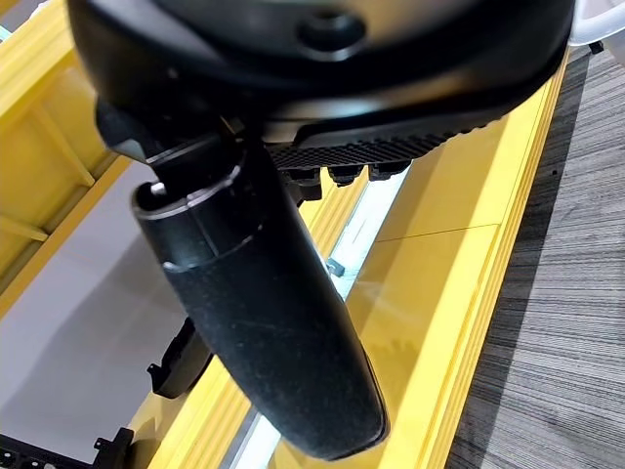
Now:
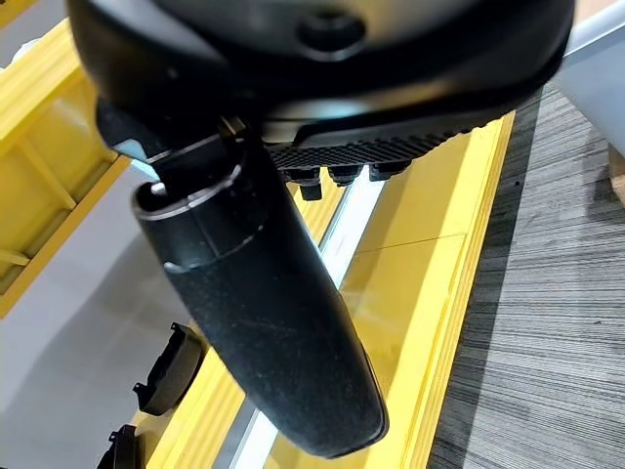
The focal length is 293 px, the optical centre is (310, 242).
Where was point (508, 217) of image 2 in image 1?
[543, 208]
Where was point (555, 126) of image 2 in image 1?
[600, 111]
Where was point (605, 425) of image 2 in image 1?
out of view
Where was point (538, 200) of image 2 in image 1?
[578, 191]
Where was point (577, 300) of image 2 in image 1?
[617, 300]
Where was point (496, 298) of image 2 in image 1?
[526, 294]
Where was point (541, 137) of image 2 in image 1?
[584, 123]
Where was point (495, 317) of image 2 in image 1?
[524, 314]
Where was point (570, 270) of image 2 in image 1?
[611, 267]
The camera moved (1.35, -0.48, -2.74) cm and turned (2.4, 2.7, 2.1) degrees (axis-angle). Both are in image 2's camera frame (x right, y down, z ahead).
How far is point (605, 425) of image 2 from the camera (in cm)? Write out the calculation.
Match in image 1: out of view, so can't triangulate
Estimated depth ≈ 46.9 cm
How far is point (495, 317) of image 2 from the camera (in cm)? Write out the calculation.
Match in image 1: (524, 314)
Lens distortion: small
Corrected for the turn = (524, 314) rotated by (-2.4, -2.7, -2.1) degrees = (508, 317)
Parallax in x = 508 − 495 = 13 px
Pixels from centre = 508 − 310 = 198 px
Depth = (focal length × move right − pixels from centre × move ahead) / parallax = (293 × 1.35 − 198 × (-2.74)) / 13 = (395.55 − (-542.52)) / 13 = 938.07 / 13 = 72.2 cm
